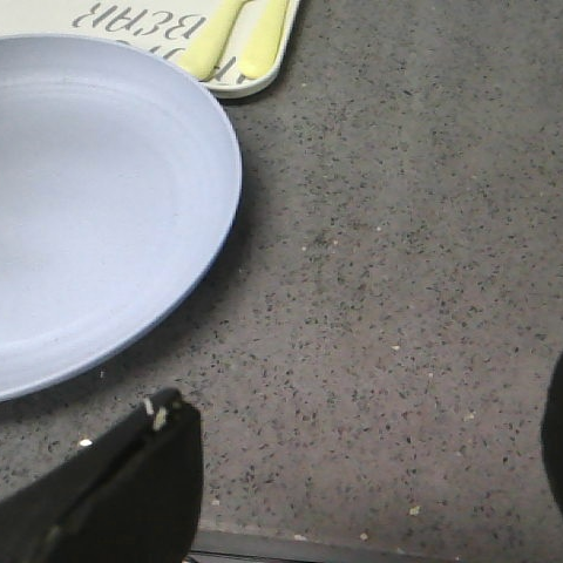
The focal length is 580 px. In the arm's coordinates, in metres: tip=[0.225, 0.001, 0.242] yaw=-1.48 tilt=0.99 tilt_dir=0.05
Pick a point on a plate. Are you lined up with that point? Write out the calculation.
Plate: pixel (114, 153)
Spot straight below the gripper: (354, 554)
Offset right in the image ≈ -0.134 m
Offset up in the image ≈ 0.203 m
Image right, in the arm's axes = (cos(yaw), sin(yaw)) = (cos(-1.48), sin(-1.48)) = (0.091, -0.996)
Image up, in the arm's axes = (-sin(yaw), cos(yaw)) = (0.996, 0.091)
Move = offset right × image right + offset up × image up = -0.134 × (0.091, -0.996) + 0.203 × (0.996, 0.091) = (0.190, 0.152) m
Target = tip + move = (0.225, 0.001) + (0.190, 0.152) = (0.415, 0.153) m
Length of the move = √(0.190² + 0.152²) = 0.243 m
Lined up (within 0.02 m)? 0.243 ≥ 0.02, so no
